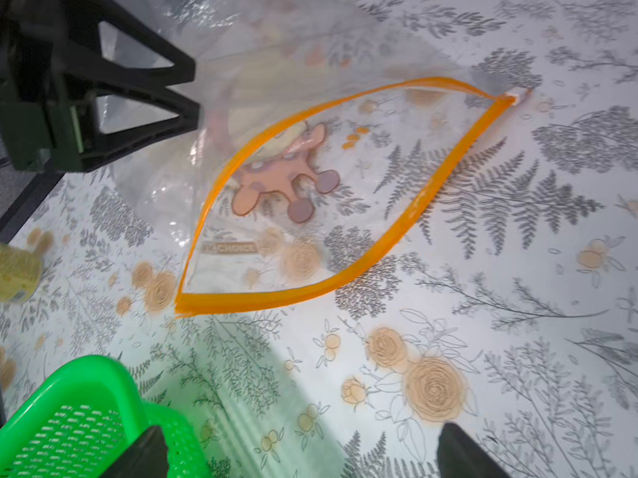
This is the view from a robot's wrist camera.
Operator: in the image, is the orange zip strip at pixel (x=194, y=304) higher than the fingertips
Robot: Yes
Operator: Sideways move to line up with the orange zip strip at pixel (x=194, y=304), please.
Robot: Left by 10.5 cm
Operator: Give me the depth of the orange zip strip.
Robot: Around 33.5 cm
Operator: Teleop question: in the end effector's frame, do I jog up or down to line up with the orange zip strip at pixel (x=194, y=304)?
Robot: Down
